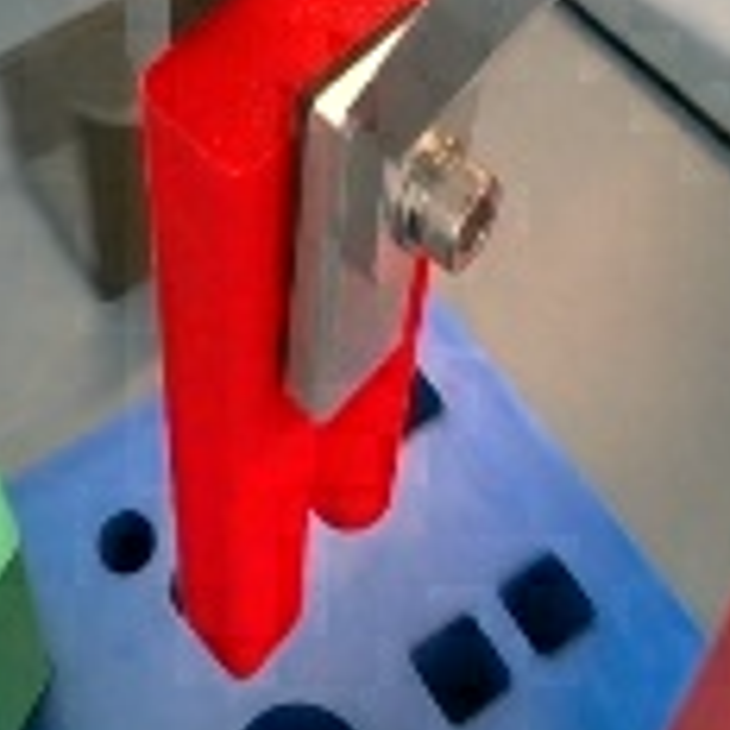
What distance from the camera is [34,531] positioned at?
29.8cm

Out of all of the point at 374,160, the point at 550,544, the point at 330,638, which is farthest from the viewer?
the point at 550,544

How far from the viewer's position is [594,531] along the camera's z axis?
0.318m

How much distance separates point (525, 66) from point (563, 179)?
0.219 feet

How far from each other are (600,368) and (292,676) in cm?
19.6

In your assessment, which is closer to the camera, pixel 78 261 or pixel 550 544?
pixel 550 544

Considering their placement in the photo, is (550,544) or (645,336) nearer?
(550,544)

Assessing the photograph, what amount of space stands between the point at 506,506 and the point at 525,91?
0.797ft

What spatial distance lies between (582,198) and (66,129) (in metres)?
0.242

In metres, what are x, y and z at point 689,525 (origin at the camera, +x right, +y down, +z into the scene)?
(0.119, 0.046, 0.386)

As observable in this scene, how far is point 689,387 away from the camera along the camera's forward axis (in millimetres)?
423

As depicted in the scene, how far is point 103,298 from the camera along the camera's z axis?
42.2 cm

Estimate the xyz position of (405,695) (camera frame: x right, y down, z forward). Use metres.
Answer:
(0.011, 0.071, 0.281)

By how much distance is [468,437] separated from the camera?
333mm

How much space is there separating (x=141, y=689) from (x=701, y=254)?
11.91 inches

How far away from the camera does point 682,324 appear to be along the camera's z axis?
0.441m

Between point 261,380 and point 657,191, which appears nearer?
point 261,380

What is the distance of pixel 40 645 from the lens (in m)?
0.261

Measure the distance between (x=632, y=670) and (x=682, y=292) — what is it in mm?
190

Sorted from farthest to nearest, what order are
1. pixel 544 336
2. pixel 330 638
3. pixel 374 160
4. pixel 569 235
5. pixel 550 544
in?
pixel 569 235 → pixel 544 336 → pixel 550 544 → pixel 330 638 → pixel 374 160

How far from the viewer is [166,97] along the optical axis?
4.79 inches

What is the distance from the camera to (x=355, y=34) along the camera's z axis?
131 mm

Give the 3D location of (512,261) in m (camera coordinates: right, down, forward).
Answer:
(0.063, -0.033, 0.454)
